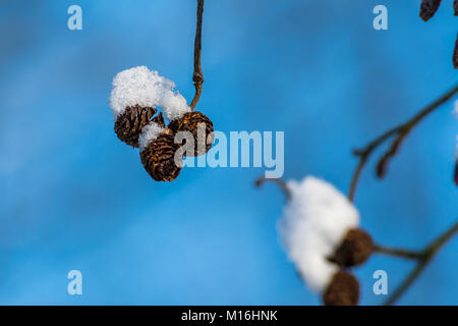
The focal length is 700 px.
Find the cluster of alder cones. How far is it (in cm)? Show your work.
Location: (165, 139)
Endpoints: (114, 128), (209, 148)
Size in pixels = √((209 − 114)² + (148 − 128)²) = 97 px
Actual size ≈ 2.8 cm
Depth = focal length × actual size ÷ size in pixels = 700 × 2.8 ÷ 97 = 20.2 cm
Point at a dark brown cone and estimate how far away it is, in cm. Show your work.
Location: (161, 158)
Endpoints: (161, 180), (166, 129)
Size in pixels = √((166 − 161)² + (180 − 129)²) = 51 px
Actual size ≈ 1.5 cm
Depth = focal length × actual size ÷ size in pixels = 700 × 1.5 ÷ 51 = 20.6 cm
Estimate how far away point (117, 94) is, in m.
0.217
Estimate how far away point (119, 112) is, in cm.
21.3
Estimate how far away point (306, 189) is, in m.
0.131
